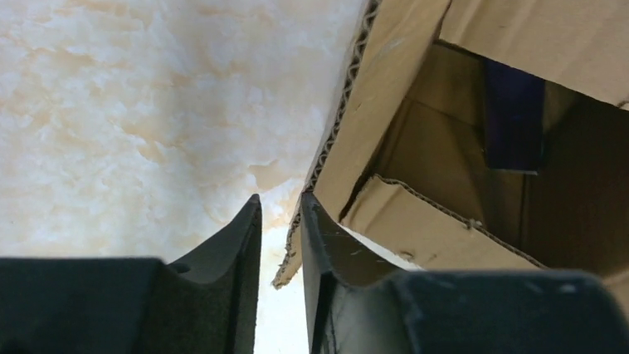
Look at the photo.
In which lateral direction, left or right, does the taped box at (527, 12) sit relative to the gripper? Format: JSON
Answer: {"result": "right"}
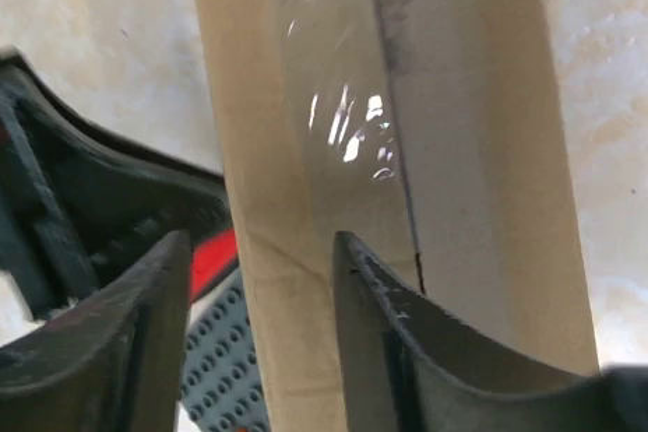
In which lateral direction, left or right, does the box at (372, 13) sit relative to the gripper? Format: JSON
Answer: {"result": "right"}
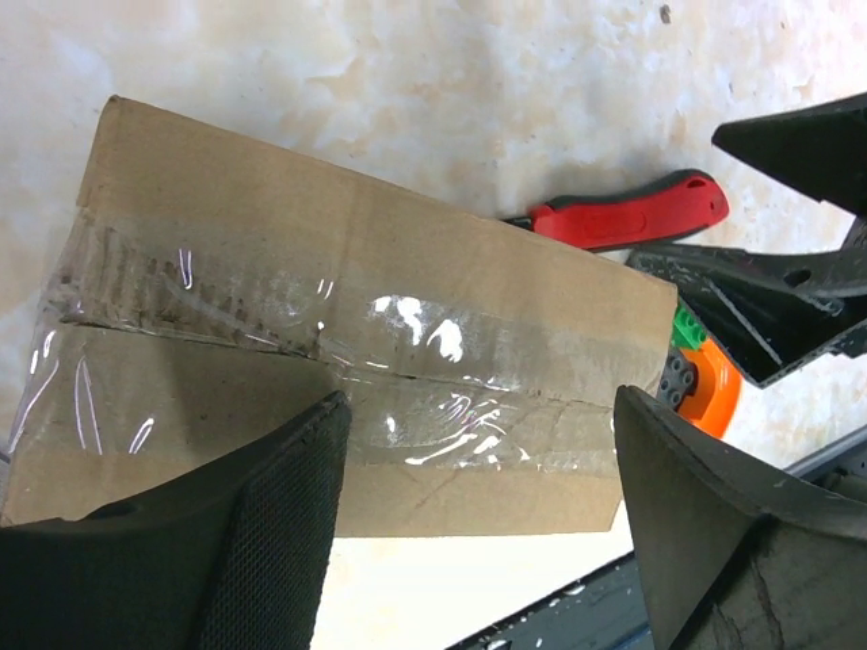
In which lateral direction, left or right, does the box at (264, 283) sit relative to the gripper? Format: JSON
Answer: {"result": "left"}
